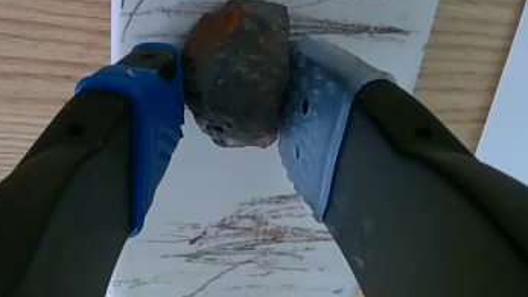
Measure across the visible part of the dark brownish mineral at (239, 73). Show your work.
Actual size ≈ 2.2 cm
Edge pixels: (184, 73), (288, 73)
Size in the image = 288 − 184 = 104 px
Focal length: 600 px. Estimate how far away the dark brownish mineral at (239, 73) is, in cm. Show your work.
Depth = focal length × actual size ÷ size in the image = 600 × 2.2 ÷ 104 = 12.7 cm
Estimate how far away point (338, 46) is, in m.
0.114
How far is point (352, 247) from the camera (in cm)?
11.5
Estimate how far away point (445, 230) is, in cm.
8.6
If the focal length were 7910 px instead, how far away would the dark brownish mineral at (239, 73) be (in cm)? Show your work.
Depth = focal length × actual size ÷ size in the image = 7910 × 2.2 ÷ 104 = 167.3 cm
